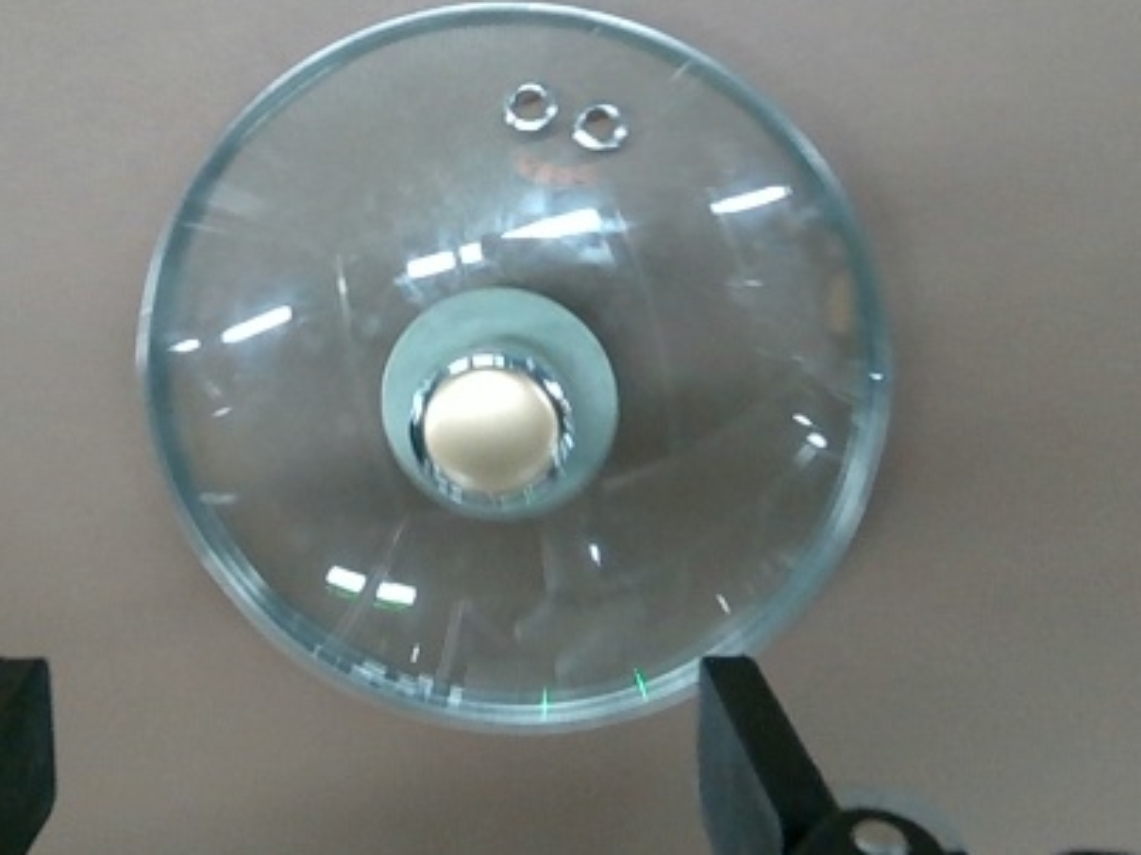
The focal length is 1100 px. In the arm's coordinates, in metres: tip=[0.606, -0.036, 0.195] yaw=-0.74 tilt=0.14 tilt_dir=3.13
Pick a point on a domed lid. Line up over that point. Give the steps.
Domed lid: pixel (511, 341)
Where the gripper would land: (469, 385)
Gap right in the picture ≈ 0.011 m
Gap up in the picture ≈ 0.010 m
Picture right, in the arm's axes = (cos(yaw), sin(yaw)) = (cos(-0.74), sin(-0.74)) = (0.738, -0.674)
Picture up, in the arm's axes = (-sin(yaw), cos(yaw)) = (0.674, 0.738)
Move = gap right * picture right + gap up * picture up = 0.011 * (0.738, -0.674) + 0.010 * (0.674, 0.738) = (0.015, 0.000) m
Goal = tip + move = (0.606, -0.036) + (0.015, 0.000) = (0.621, -0.036) m
Length of the move = sqrt(0.015^2 + 0.000^2) = 0.015 m
Lined up before the move (within 0.02 m)? 0.015 < 0.02, so yes
